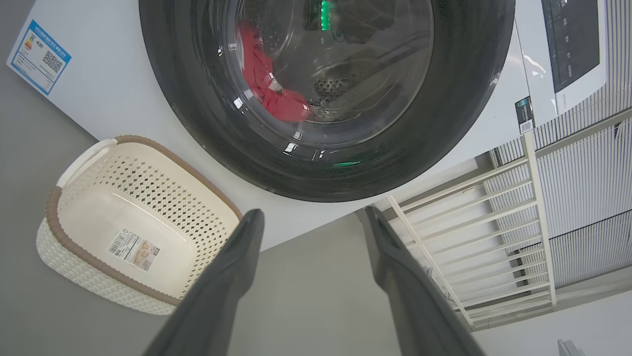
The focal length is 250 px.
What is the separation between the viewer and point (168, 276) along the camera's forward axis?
19.32 inches

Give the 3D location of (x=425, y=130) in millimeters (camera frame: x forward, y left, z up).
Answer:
(389, -168, 73)

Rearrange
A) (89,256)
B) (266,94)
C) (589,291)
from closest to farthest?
(89,256) < (266,94) < (589,291)

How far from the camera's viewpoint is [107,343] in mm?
368

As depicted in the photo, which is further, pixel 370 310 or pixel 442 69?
pixel 370 310

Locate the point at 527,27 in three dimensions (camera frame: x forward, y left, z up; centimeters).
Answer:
(33.5, -28.9, 20.6)

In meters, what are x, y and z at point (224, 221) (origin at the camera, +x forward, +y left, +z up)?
(0.539, 0.194, -0.092)

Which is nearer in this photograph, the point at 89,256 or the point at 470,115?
the point at 89,256

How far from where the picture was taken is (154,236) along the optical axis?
50.8cm

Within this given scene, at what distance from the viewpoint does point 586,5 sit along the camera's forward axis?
1.055 feet

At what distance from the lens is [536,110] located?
40.1cm

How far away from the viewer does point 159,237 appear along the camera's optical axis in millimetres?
515

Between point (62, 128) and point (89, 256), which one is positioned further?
point (62, 128)

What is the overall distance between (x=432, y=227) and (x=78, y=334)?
6.394 feet

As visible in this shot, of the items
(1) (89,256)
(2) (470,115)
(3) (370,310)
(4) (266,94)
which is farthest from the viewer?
(3) (370,310)

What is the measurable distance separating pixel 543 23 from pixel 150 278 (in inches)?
29.26

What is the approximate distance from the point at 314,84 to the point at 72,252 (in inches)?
16.54

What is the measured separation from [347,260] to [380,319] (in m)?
0.346

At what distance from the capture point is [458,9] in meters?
0.305

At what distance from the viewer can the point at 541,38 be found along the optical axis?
0.342 metres

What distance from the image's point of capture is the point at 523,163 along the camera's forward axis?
4.848ft

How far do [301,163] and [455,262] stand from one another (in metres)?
2.059

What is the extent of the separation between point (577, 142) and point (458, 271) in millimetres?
1242
